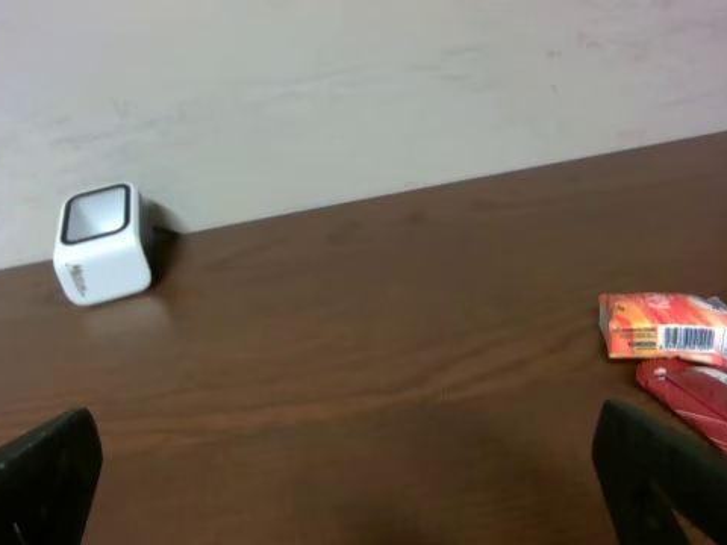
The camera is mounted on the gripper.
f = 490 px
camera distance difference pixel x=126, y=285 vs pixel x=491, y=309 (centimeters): 9.3
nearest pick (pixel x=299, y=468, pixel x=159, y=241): pixel x=299, y=468
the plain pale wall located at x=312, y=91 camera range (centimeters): 53.1
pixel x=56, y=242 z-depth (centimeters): 47.2
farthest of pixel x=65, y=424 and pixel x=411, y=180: pixel x=411, y=180
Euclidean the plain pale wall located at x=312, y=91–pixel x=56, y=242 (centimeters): 30.7
